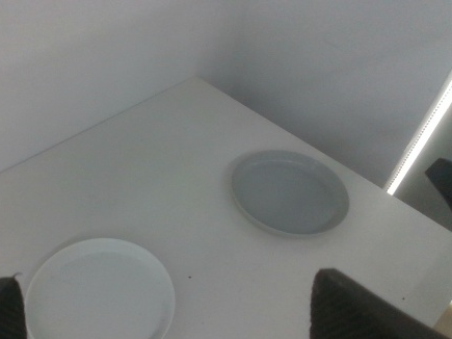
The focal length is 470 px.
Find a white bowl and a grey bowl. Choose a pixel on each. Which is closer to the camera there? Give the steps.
White bowl: pixel (100, 303), depth ≈ 61.0 cm
Grey bowl: pixel (289, 192), depth ≈ 75.3 cm
Compare the depths: 61.0 < 75.3
Closer: white bowl
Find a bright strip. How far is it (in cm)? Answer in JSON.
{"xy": [435, 111], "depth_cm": 81.0}
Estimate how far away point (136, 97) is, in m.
0.89
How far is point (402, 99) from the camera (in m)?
0.83
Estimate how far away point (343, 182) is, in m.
0.77
